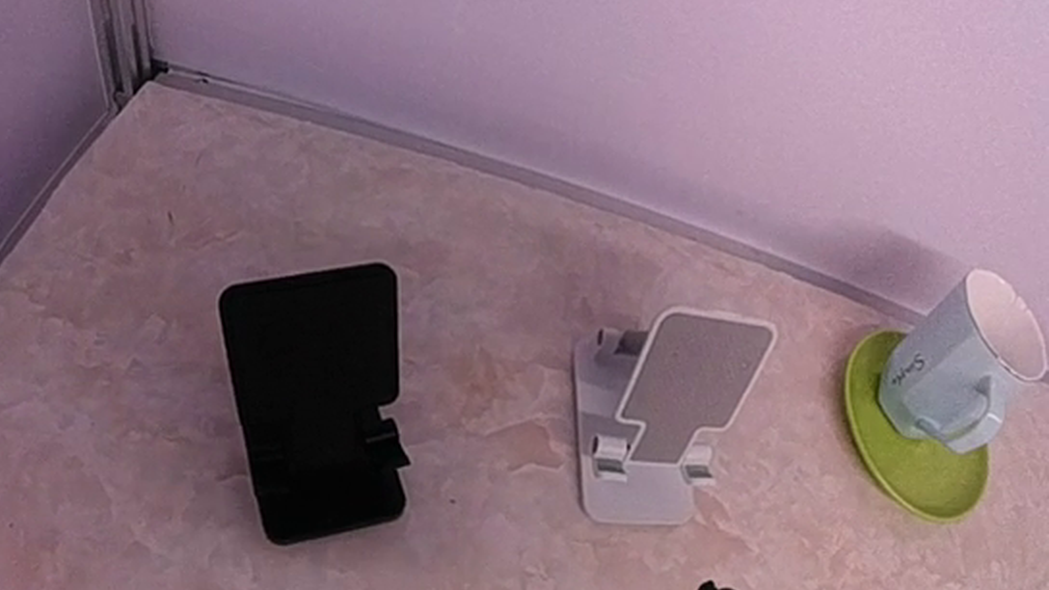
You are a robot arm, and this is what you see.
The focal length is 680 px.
Q1. What width must the gripper clear to close on the black stand seen at <309, 338> (centimeters)? A rough figure will do. Format: JSON
A1. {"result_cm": 7}

Q2. From the camera's point of view, which is nearer: the black stand seen at <309, 338> or the white folding stand seen at <656, 388>? Format: JSON
A2. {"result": "black stand"}

Q3. How far apart are the white folding stand seen at <656, 388> and the black stand seen at <309, 338> in real space, point to point (centimeters)? A rough figure will do. Format: JSON
A3. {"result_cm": 16}

